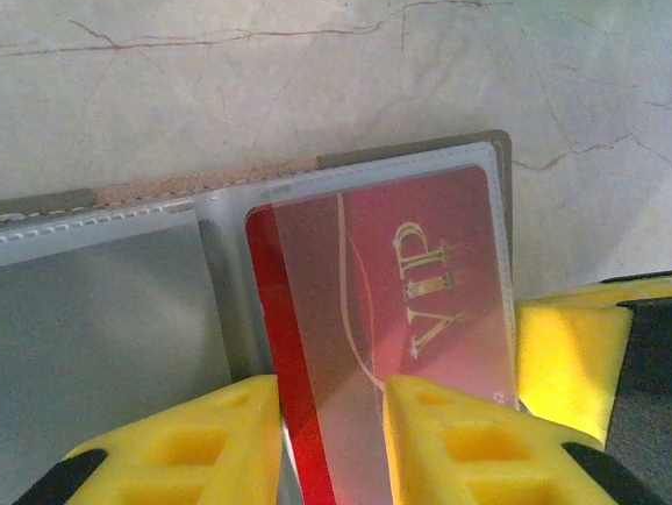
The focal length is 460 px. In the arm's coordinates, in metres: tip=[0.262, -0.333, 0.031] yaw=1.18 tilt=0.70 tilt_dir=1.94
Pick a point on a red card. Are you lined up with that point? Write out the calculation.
Red card: pixel (428, 262)
Spot straight below the gripper: (330, 399)
Offset right in the image ≈ 0.025 m
Offset up in the image ≈ 0.028 m
Image right, in the arm's axes = (cos(yaw), sin(yaw)) = (cos(1.18), sin(1.18)) = (0.381, 0.925)
Image up, in the arm's axes = (-sin(yaw), cos(yaw)) = (-0.925, 0.381)
Move = offset right · image right + offset up · image up = 0.025 · (0.381, 0.925) + 0.028 · (-0.925, 0.381) = (-0.016, 0.034) m
New position = tip + move = (0.262, -0.333) + (-0.016, 0.034) = (0.246, -0.299) m
Distance to move = √((-0.016)² + 0.034²) = 0.038 m
Lined up (within 0.02 m)? 0.038 ≥ 0.02, so no
